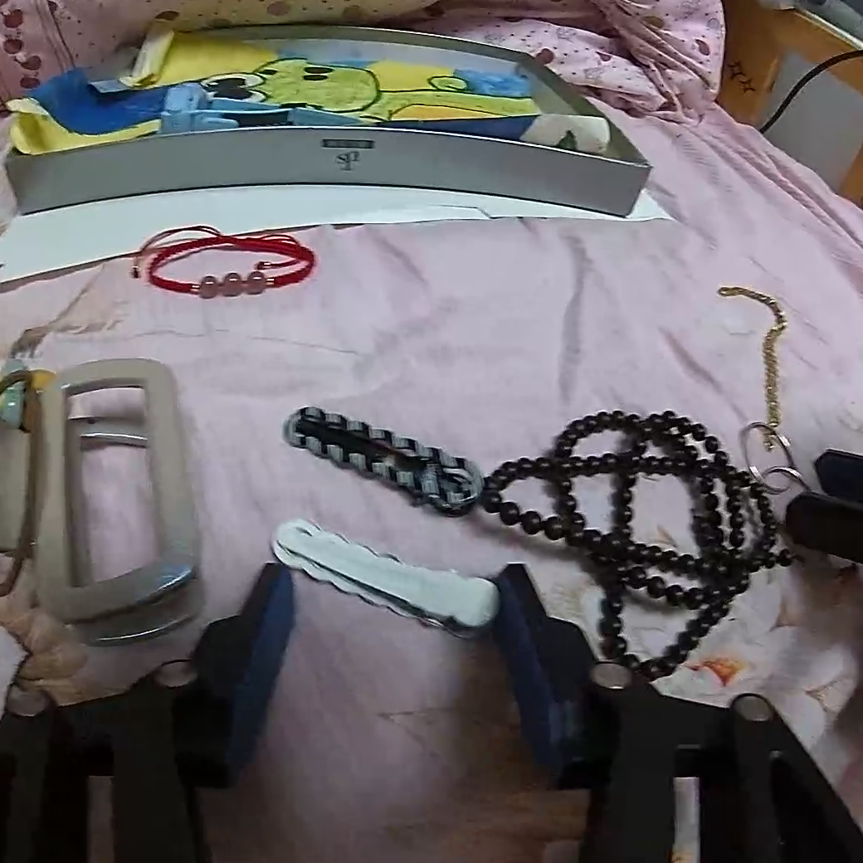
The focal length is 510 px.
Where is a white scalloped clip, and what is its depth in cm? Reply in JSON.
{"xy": [387, 572], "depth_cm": 11.6}
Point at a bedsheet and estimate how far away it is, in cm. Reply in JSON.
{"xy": [470, 320], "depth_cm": 17.2}
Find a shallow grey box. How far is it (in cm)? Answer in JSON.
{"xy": [328, 174], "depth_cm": 21.6}
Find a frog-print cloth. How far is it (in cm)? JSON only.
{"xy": [337, 86], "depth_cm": 30.6}
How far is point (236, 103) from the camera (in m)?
0.212
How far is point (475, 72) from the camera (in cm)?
34.8
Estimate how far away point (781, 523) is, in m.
0.137
